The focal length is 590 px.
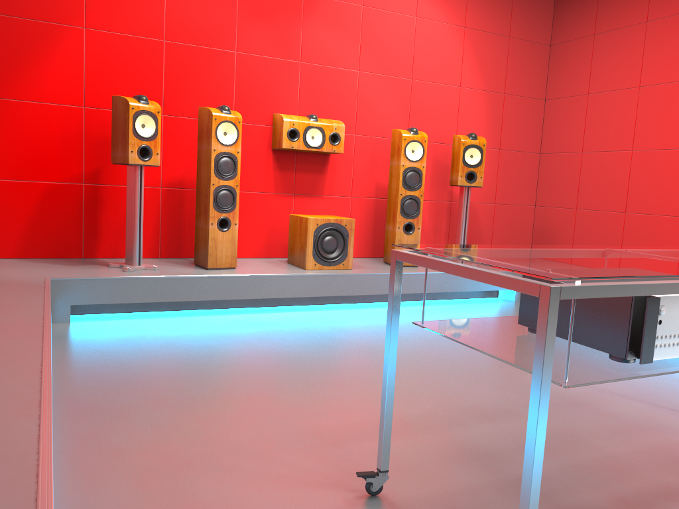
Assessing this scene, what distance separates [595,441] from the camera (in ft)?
6.73

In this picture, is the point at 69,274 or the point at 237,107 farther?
the point at 237,107

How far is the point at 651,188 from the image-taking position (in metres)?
4.58

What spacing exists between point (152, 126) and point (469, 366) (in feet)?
7.57

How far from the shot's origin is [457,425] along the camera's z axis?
6.94 feet

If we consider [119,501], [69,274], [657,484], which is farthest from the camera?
[69,274]

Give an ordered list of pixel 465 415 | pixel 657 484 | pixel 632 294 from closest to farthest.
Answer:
pixel 632 294 → pixel 657 484 → pixel 465 415

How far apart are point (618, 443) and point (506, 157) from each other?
12.4ft

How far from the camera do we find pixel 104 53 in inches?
152

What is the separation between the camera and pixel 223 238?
3.80m

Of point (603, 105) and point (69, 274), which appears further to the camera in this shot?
point (603, 105)

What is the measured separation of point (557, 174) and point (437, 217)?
1.24 meters

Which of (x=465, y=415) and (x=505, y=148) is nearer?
(x=465, y=415)

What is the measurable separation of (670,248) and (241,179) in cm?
309

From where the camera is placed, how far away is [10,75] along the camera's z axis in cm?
364

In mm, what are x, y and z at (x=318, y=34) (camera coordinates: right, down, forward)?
(-159, -1682, 4485)

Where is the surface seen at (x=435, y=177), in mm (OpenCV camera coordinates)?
(841, -667, 5123)

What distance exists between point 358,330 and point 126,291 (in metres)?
1.34

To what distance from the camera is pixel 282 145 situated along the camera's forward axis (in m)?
4.24

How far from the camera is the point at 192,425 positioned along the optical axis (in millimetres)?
1986

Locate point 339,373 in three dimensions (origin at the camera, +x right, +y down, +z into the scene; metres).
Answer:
(0.00, 0.53, 2.63)

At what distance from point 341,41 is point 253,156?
3.76ft

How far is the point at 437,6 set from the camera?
16.1 feet
